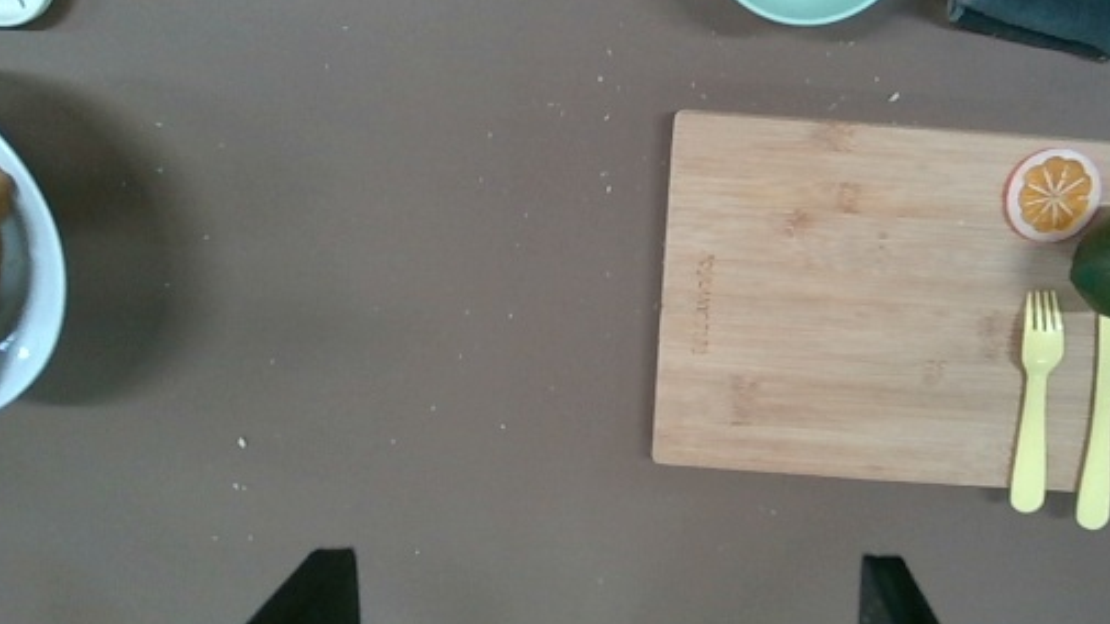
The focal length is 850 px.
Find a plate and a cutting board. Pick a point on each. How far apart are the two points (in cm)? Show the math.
Plate: at (31, 295), depth: about 53.1 cm
Cutting board: at (851, 273), depth: about 53.4 cm
Gap in the image plane: about 51.7 cm
Depth gap = 53.4 - 53.1 = 0.3 cm
Distance = sqrt(gap in the image plane^2 + depth gap^2) = sqrt(51.7^2 + 0.3^2) = 51.7 cm
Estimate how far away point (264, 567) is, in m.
0.630
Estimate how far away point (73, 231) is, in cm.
55.6
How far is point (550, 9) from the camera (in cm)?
50.7
